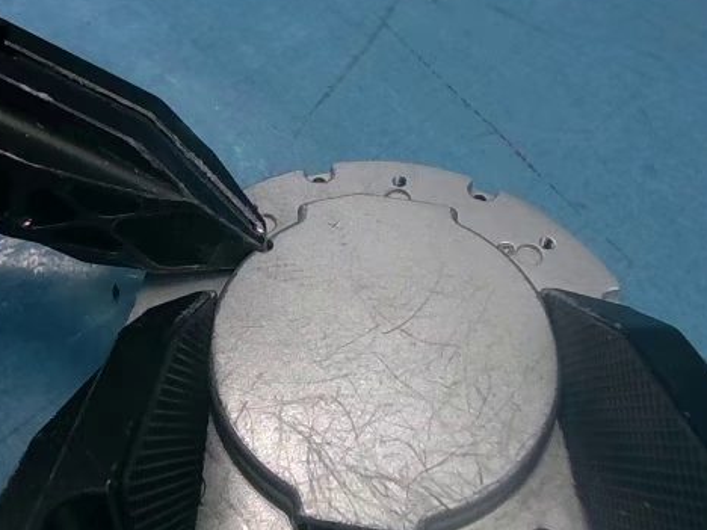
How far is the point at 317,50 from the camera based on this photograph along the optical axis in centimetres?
19.5

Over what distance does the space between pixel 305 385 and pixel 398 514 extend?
0.071ft

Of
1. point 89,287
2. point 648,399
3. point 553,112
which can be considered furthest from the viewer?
point 553,112

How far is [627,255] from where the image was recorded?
0.164 metres

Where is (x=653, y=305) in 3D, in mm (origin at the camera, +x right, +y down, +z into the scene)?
(76, 10, 156)

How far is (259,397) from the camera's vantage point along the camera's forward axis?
3.44 inches

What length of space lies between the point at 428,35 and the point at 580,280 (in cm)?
12.4

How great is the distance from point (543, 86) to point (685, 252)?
6.8cm

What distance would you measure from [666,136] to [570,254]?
10.2 cm

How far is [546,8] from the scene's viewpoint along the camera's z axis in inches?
8.57

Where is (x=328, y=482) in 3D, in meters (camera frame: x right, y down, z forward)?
(-0.003, 0.029, 0.081)

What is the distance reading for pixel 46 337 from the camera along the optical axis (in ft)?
0.403

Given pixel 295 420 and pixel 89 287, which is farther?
pixel 89 287

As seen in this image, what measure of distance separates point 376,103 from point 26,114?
120 mm

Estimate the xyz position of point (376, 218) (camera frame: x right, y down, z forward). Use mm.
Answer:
(4, -8, 108)

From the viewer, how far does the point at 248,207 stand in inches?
4.19

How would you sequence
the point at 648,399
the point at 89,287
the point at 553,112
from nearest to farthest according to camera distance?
the point at 648,399 < the point at 89,287 < the point at 553,112

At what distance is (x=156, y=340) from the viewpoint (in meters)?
0.079

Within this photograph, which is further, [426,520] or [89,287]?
[89,287]

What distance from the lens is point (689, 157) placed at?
186 millimetres

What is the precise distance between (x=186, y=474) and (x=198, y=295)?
0.028 m

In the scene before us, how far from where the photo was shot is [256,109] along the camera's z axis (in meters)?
0.179

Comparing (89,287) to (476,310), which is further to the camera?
(89,287)
